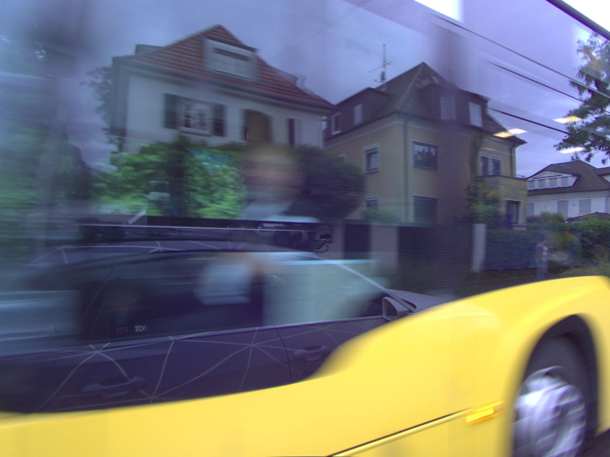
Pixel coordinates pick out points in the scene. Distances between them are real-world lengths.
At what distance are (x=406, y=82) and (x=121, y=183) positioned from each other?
974 mm

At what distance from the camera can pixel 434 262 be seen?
151 cm

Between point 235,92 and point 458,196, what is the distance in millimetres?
973

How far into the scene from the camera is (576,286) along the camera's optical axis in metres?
2.14

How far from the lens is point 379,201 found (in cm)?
168

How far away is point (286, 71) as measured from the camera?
128 cm

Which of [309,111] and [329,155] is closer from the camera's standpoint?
[309,111]

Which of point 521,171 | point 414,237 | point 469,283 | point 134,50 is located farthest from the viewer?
point 521,171

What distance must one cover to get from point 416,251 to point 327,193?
43 cm

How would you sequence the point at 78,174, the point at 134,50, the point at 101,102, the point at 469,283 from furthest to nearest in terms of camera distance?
the point at 78,174, the point at 469,283, the point at 134,50, the point at 101,102

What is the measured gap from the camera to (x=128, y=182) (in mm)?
1094

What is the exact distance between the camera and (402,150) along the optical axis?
1.58m

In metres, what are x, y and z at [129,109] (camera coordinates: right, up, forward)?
(-0.50, 0.32, 1.08)

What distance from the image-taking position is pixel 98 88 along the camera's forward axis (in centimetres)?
103

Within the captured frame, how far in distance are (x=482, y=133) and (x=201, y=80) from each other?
4309mm

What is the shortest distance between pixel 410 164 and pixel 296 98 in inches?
22.3

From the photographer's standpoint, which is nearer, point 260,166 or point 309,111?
point 309,111

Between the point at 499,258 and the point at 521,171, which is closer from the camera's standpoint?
the point at 499,258

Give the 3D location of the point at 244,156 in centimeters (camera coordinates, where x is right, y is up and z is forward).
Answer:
(-26, 30, 165)

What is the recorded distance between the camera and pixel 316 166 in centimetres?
147

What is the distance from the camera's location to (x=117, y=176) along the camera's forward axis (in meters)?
1.04

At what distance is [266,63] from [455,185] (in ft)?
2.97

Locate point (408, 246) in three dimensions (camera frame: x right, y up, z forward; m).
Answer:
(0.41, -0.07, 1.46)
